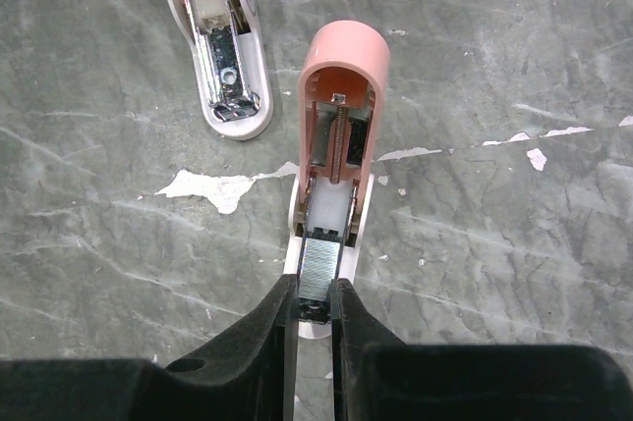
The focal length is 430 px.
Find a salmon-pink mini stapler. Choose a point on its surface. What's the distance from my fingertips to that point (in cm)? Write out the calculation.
Where the fingertips would meet: pixel (317, 287), depth ≈ 14.9 cm
Salmon-pink mini stapler: pixel (342, 83), depth ≈ 11.1 cm
Ahead = object depth - fingertip depth = 11.1 - 14.9 = -3.8 cm
Right of the fingertips ≈ 0.8 cm
Down from the fingertips ≈ -5.8 cm
Total distance = √(ahead² + right² + down²) = √((-3.8)² + 0.8² + (-5.8)²) = 7.0 cm
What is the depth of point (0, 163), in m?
0.181
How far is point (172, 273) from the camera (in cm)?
17.7
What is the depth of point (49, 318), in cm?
18.1
